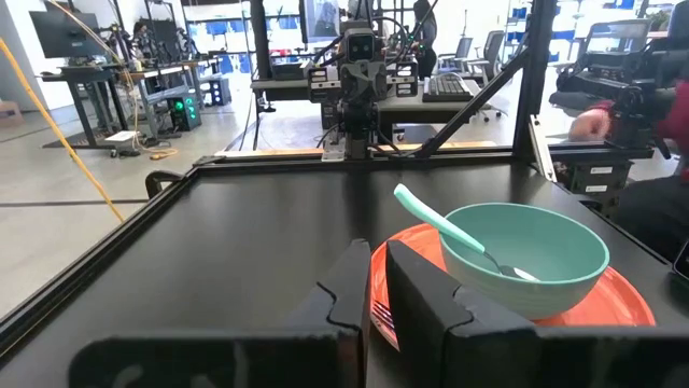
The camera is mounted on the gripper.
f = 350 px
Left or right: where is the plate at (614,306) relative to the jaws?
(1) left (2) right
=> (2)
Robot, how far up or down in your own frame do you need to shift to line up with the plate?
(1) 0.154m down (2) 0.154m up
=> (1)
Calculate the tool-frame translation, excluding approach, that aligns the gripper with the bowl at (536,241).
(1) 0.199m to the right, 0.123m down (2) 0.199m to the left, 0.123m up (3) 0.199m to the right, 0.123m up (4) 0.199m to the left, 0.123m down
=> (1)
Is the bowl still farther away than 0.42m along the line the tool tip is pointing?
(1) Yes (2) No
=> (2)
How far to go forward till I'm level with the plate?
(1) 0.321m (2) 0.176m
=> (2)
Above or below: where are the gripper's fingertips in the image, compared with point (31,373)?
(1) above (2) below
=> (1)
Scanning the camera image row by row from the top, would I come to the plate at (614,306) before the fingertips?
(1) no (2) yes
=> (1)
